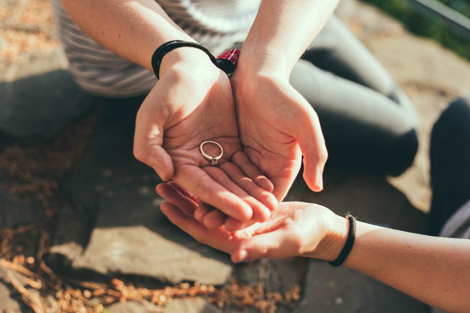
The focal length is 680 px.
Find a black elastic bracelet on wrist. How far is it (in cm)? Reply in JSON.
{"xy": [172, 47], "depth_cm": 61.6}
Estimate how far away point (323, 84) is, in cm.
81.8
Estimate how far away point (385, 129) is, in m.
0.845
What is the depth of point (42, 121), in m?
0.886
